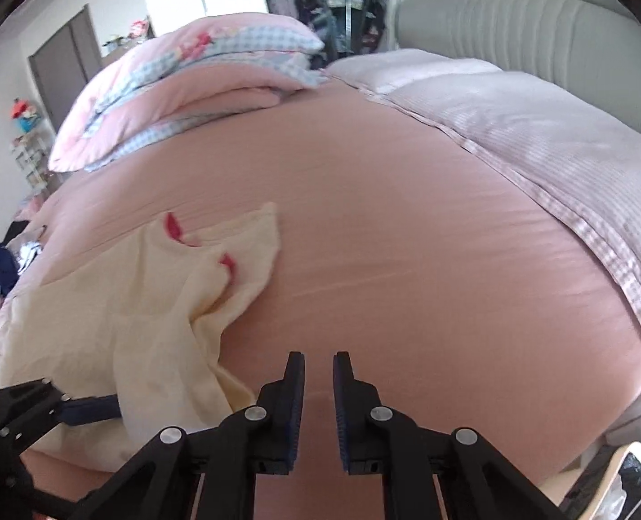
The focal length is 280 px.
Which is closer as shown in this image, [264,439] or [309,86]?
[264,439]

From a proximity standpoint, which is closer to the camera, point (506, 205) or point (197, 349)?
point (197, 349)

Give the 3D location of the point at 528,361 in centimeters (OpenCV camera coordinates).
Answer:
(10.9, 5.0, 10.7)

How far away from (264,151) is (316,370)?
30.5 centimetres

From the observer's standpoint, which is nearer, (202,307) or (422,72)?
(202,307)

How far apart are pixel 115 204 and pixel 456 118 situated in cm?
54.6

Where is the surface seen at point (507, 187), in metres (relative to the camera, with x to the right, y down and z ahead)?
(0.176, -0.073, 0.213)

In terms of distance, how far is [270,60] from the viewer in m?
0.563

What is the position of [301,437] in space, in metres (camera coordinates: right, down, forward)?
(-0.009, 0.079, 0.105)

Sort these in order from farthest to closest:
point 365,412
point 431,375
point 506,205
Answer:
point 506,205 > point 431,375 > point 365,412

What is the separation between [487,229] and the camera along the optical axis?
0.178m

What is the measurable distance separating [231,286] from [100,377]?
11.7cm

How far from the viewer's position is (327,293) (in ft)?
0.529

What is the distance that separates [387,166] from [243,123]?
365mm

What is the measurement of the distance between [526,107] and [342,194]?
1.038 feet

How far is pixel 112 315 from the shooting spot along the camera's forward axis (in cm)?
15.9

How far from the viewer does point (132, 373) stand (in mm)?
120

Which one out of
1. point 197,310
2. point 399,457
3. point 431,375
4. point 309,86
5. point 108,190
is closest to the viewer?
point 399,457

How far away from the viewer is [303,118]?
1.438 feet

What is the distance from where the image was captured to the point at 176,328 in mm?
134

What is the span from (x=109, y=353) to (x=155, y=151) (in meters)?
0.564

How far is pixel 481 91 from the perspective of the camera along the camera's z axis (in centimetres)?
35.3

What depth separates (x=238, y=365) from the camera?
0.445 ft
